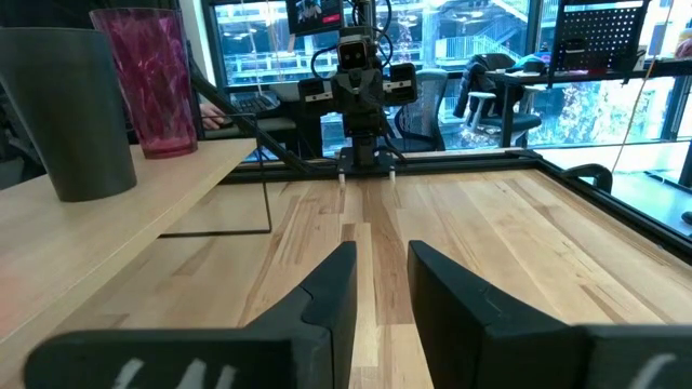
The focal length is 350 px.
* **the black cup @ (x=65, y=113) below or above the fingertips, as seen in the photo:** above
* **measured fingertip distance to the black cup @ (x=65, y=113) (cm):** 28.0
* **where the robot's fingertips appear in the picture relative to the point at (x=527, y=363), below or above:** above
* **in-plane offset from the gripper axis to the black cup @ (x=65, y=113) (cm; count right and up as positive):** -22.4, 2.2
